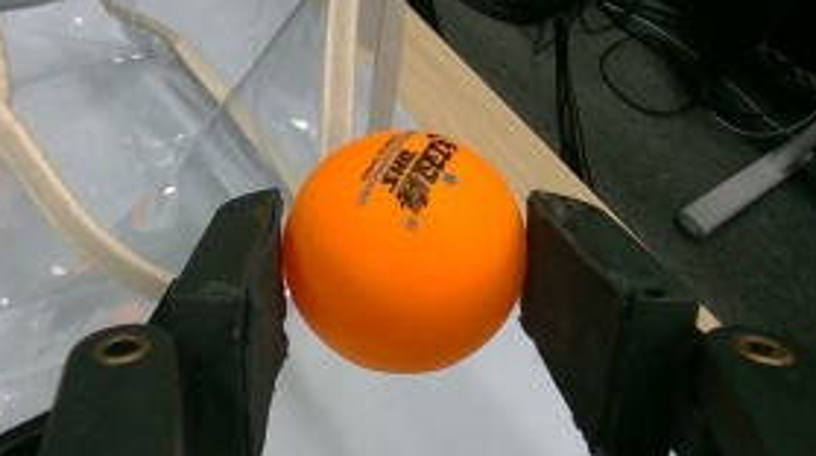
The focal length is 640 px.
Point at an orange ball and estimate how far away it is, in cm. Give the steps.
Position in the image: (402, 226)
Endpoints: (285, 252), (524, 252)
Apparent span = 524 − 285 = 239 px
Actual span ≈ 3.5 cm
Depth = focal length × actual span / apparent span = 640 × 3.5 / 239 = 9.4 cm
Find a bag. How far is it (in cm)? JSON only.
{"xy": [174, 65], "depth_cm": 41.7}
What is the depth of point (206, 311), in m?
0.069
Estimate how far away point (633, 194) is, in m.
1.343
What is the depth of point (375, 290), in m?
0.085
